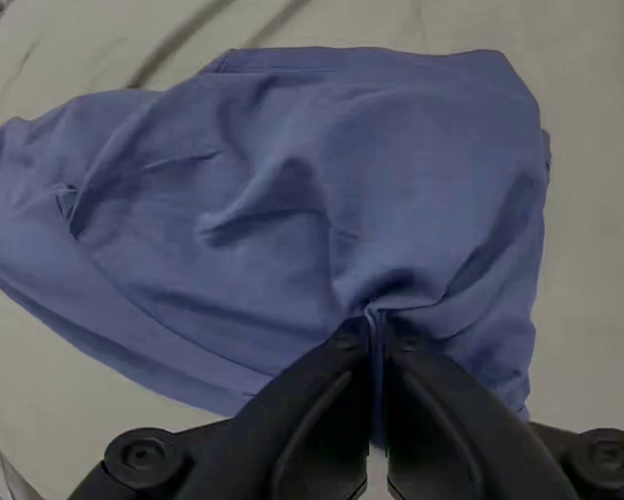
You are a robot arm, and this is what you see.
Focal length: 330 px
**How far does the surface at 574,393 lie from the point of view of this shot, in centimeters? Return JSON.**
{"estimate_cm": 10.8}

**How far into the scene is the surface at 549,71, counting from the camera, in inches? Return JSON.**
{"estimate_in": 5.3}

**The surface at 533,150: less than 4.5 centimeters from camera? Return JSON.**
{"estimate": false}

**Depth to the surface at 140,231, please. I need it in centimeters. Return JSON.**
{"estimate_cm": 15.9}

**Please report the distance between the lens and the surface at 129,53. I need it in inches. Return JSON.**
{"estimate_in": 9.1}

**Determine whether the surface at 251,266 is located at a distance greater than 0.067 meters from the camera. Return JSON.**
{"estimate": true}

